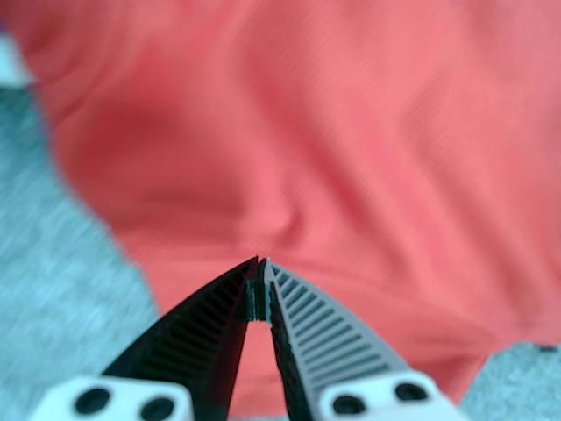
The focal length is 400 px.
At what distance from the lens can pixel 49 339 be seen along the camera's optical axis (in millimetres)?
166

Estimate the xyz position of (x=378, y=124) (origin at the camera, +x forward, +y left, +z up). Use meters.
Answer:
(0.128, -0.034, 0.027)

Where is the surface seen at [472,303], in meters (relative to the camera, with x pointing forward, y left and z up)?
(0.155, -0.077, -0.037)

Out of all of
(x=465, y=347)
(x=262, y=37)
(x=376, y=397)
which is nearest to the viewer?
(x=376, y=397)

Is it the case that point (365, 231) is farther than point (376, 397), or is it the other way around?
point (365, 231)

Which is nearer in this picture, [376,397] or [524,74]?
[376,397]

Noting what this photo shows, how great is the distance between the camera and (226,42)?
4.70 inches

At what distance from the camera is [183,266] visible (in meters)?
0.146

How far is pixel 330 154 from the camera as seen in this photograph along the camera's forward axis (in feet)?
0.430

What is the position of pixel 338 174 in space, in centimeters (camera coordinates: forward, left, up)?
(13.4, -2.2, 1.1)

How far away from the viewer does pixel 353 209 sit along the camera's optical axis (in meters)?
0.139

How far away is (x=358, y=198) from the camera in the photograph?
0.136 m

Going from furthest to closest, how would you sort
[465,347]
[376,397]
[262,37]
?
[465,347]
[262,37]
[376,397]

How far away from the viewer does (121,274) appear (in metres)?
0.153

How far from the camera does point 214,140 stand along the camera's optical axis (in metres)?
0.131

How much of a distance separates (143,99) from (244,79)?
0.033m

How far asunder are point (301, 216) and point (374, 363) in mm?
67

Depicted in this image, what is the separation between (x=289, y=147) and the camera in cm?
13.2

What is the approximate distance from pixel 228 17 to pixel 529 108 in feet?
0.322

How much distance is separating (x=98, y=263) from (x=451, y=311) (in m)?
0.137

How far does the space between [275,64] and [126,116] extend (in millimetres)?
51

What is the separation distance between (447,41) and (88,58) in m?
0.108

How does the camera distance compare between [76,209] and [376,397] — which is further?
[76,209]
